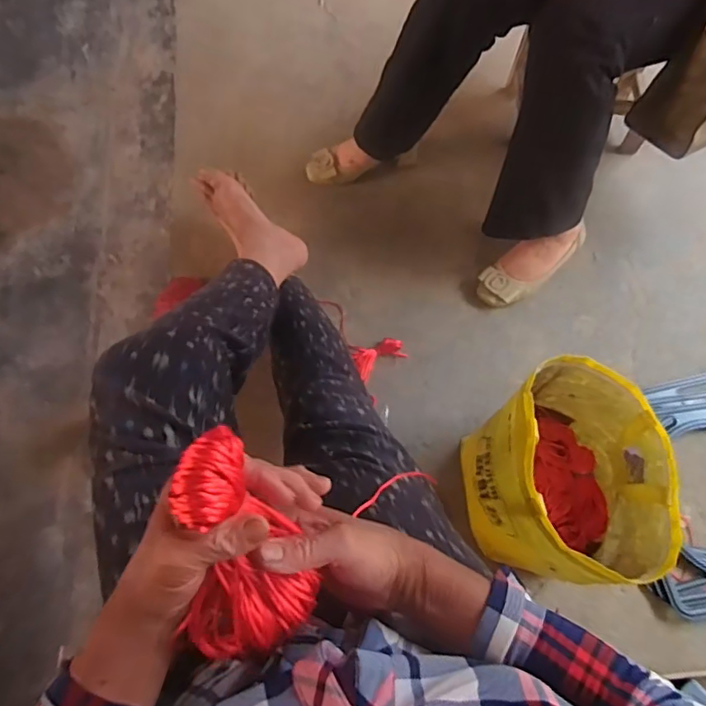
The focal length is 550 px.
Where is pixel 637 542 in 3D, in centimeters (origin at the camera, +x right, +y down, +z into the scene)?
(37.2, 24.7, 72.0)

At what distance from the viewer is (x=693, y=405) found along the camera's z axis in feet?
3.169

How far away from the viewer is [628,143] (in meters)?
1.176

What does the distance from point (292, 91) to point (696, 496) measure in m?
1.149

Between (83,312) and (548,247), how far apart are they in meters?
0.893

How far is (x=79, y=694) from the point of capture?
346mm

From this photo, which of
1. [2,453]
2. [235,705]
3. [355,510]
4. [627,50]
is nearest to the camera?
[235,705]

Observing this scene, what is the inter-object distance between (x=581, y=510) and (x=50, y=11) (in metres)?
1.671

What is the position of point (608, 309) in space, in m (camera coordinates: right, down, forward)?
(0.484, -0.082, 1.048)

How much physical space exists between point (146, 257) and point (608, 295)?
0.899 m

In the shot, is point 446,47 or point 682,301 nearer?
point 446,47

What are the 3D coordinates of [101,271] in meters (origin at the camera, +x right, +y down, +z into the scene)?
(-0.503, -0.162, 1.101)

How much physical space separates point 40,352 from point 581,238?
3.354 ft

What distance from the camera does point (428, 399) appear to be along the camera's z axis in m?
0.968

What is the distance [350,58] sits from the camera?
1287 mm

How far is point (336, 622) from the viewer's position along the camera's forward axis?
0.456m

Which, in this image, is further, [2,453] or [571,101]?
[2,453]

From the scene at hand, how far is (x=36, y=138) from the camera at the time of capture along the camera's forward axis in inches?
48.91

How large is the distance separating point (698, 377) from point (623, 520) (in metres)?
0.378

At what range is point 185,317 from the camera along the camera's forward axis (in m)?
0.619

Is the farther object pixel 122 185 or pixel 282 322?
pixel 122 185

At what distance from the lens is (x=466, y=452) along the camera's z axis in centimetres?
89.5

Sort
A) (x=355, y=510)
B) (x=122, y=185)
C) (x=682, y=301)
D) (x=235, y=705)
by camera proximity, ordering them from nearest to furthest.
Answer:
(x=235, y=705), (x=355, y=510), (x=682, y=301), (x=122, y=185)
